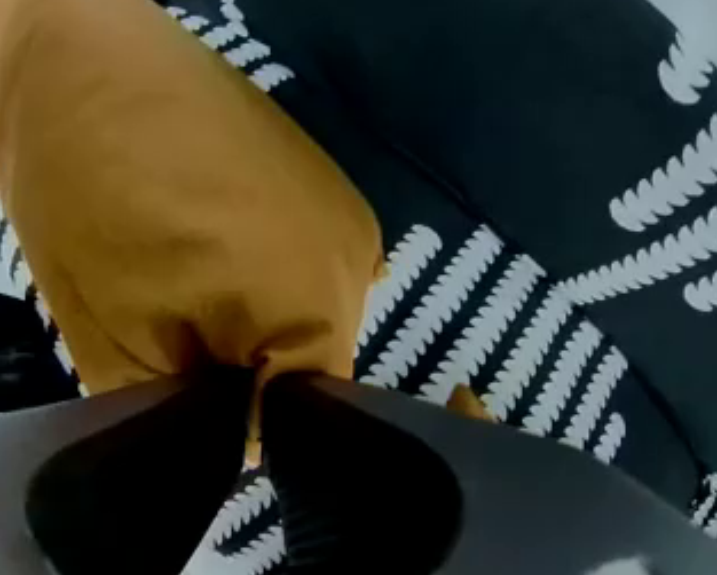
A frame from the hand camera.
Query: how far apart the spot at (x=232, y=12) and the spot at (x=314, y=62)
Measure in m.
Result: approx. 0.174 m
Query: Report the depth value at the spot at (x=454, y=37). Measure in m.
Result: approx. 0.304 m
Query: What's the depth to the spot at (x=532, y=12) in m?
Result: approx. 0.250 m
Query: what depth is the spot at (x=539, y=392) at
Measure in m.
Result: approx. 0.465 m
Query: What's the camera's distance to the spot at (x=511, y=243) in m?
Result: approx. 0.469 m
